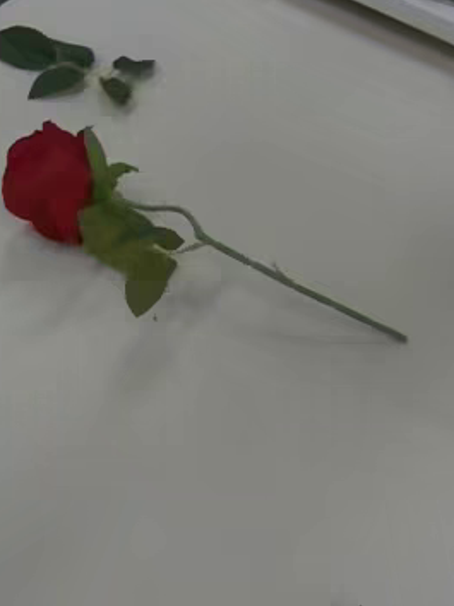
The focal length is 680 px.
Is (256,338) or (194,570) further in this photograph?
(256,338)

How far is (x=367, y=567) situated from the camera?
1.249ft

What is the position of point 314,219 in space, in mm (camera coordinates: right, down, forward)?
(73, -68, 572)

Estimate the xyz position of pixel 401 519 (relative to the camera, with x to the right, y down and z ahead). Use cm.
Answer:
(10.9, 13.6, 40.4)

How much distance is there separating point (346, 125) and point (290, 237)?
0.17 m

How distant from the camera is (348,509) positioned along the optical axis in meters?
0.40

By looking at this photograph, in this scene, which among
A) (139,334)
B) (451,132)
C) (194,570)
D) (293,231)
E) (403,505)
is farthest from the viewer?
(451,132)

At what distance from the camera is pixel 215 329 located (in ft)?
1.58

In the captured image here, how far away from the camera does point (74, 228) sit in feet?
1.60

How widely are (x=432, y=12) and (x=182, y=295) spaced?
1.547 feet

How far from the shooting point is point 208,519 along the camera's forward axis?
15.22 inches

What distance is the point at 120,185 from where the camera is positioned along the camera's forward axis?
0.56 m

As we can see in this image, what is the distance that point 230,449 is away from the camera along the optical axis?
420 millimetres

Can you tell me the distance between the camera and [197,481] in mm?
402

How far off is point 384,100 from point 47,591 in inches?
22.30

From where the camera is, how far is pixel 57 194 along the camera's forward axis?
1.562ft

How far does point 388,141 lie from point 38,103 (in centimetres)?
32.1

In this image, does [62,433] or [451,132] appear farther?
[451,132]

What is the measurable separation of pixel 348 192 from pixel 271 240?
10.0 cm

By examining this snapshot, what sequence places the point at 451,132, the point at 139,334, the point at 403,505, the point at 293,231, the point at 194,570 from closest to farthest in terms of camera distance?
the point at 194,570 → the point at 403,505 → the point at 139,334 → the point at 293,231 → the point at 451,132

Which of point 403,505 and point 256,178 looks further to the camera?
point 256,178

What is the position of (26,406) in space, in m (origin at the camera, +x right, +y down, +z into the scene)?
(-0.125, 0.065, 0.419)

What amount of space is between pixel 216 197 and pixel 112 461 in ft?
0.84
